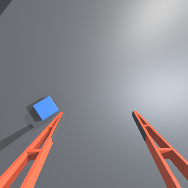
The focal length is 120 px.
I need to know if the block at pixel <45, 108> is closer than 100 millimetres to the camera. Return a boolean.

false

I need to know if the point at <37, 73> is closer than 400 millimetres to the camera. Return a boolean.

true

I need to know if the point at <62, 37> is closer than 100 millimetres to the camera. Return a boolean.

false

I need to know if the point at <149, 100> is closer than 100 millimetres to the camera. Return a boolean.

false

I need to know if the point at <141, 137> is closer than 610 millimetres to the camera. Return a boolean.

true

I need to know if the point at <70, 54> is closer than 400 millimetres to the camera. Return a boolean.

true

